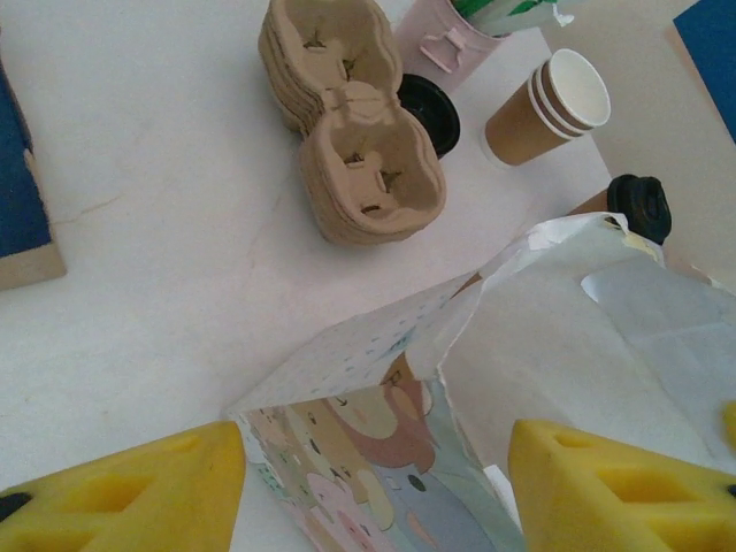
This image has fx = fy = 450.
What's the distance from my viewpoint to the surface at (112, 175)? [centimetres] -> 32.8 cm
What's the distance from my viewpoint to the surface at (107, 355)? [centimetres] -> 29.4 cm
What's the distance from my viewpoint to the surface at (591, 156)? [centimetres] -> 64.5 cm
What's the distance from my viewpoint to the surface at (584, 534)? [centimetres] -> 6.3 cm
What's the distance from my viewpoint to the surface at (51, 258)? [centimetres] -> 25.9 cm
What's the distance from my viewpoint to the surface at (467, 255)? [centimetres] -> 47.3 cm
